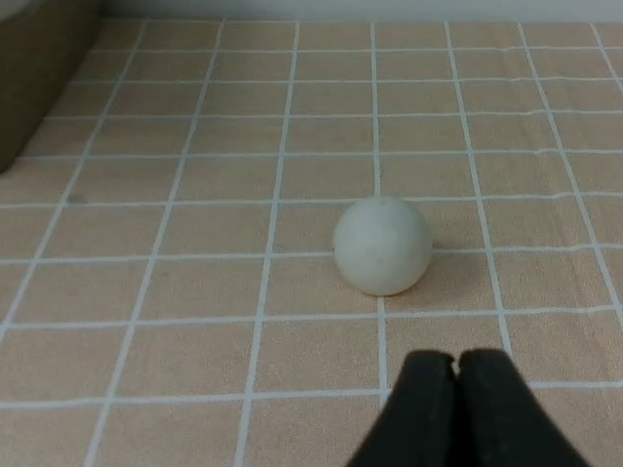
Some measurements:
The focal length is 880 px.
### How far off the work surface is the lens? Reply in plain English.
The camera is at 237 mm.

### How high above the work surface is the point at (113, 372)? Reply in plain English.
It's 0 mm up.

